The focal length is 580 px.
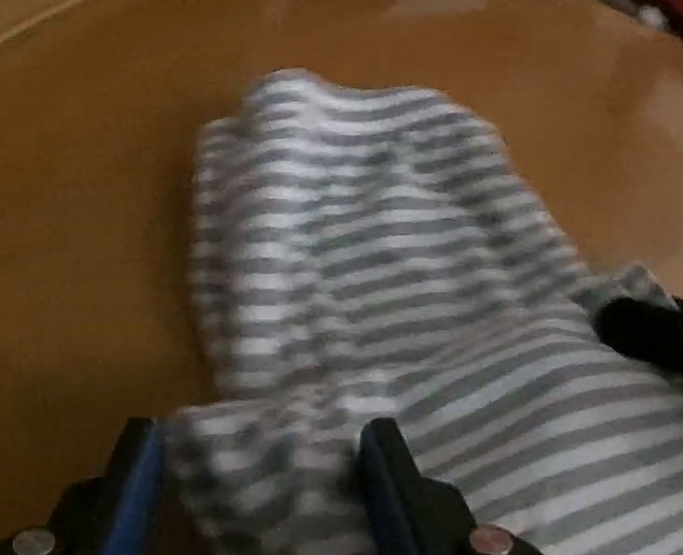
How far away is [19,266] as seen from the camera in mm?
193

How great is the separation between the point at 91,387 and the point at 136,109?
0.148m

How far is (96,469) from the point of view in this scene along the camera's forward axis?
6.34 inches

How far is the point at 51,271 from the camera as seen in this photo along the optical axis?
0.645 ft

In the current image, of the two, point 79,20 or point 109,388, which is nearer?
point 109,388

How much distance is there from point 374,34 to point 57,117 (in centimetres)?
22.3

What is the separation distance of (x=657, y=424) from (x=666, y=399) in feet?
0.040

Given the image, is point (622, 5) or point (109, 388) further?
point (622, 5)

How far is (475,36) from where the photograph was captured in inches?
16.41

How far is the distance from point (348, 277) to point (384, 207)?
0.126 feet

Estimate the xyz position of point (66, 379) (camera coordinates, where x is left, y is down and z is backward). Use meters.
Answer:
(0.092, 0.035, -0.176)

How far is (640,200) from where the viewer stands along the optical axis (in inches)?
13.60

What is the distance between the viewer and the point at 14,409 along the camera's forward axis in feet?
0.535

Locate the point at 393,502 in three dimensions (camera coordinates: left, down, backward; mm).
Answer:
(-10, 41, -100)

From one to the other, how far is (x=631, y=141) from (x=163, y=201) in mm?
348

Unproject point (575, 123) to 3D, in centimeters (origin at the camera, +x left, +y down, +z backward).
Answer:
(-17.0, -10.8, -37.8)

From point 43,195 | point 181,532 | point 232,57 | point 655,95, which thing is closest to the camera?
point 181,532

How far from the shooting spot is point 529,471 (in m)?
0.144

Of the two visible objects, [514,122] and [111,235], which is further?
[514,122]

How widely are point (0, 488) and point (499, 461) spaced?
149 millimetres

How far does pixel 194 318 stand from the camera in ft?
0.672

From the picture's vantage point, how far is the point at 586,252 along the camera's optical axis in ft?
0.948

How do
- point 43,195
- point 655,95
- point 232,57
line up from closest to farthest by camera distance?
point 43,195 < point 232,57 < point 655,95
